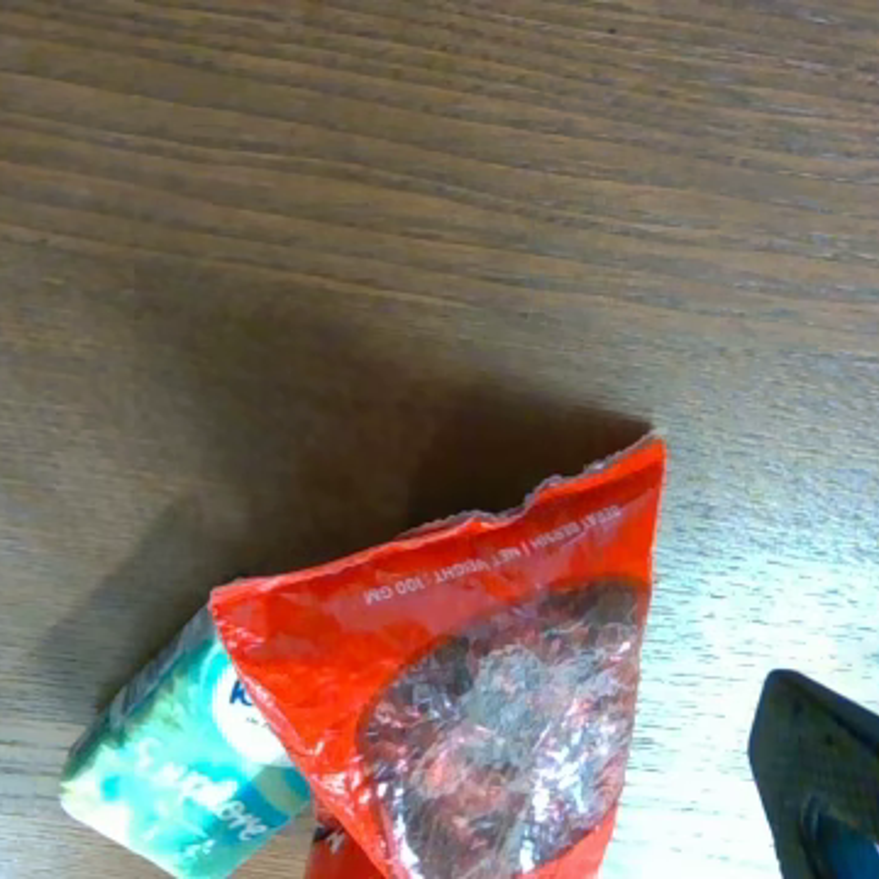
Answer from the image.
Gripper tips nearest to the red snack bag at (435,655) or the packet at (181,782)? Reply in plain English.
The red snack bag — that one's closer.
